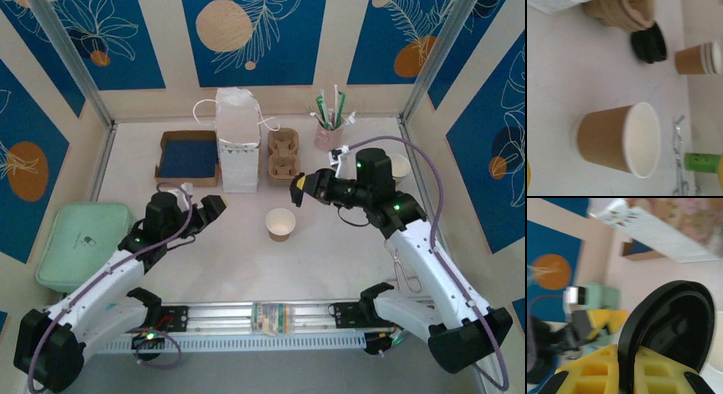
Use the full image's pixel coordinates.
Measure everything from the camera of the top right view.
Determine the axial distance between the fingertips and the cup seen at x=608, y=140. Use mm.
123
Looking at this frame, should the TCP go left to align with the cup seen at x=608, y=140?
yep
